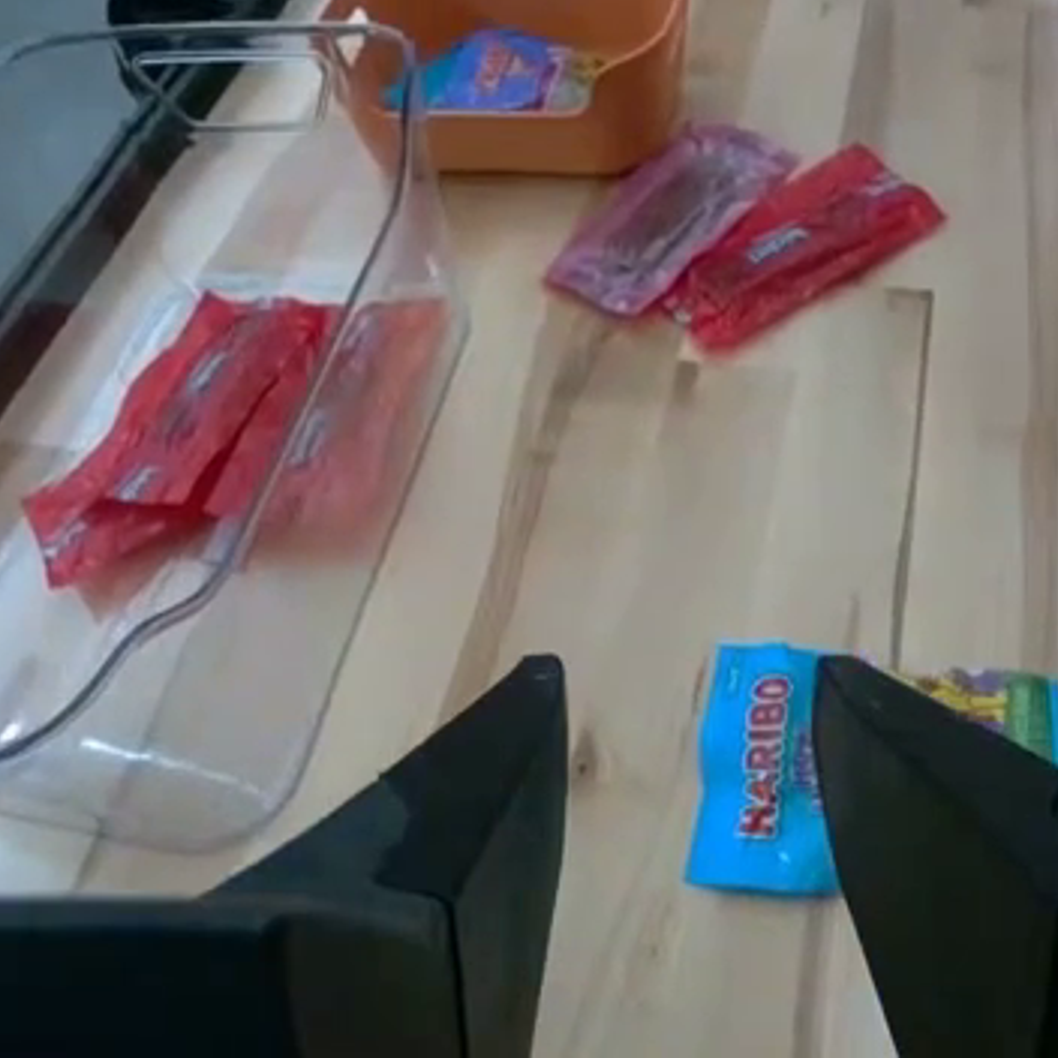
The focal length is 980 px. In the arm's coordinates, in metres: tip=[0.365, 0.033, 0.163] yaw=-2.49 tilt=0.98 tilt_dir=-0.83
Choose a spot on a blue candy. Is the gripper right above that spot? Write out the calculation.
Blue candy: at (755, 773)
Spot straight below the gripper: (737, 986)
Gap right in the image: about 0.010 m
Gap up in the image: about 0.051 m
Image right, in the arm's axes = (cos(yaw), sin(yaw)) = (cos(-2.49), sin(-2.49)) = (-0.795, -0.606)
Image up, in the arm's axes = (-sin(yaw), cos(yaw)) = (0.606, -0.795)
Move = gap right * image right + gap up * image up = 0.010 * (-0.795, -0.606) + 0.051 * (0.606, -0.795) = (0.023, -0.047) m
Goal = tip + move = (0.365, 0.033) + (0.023, -0.047) = (0.388, -0.014) m
Distance to move = sqrt(0.023^2 + (-0.047)^2) = 0.052 m
Lined up (within 0.02 m)? 0.052 >= 0.02, so no
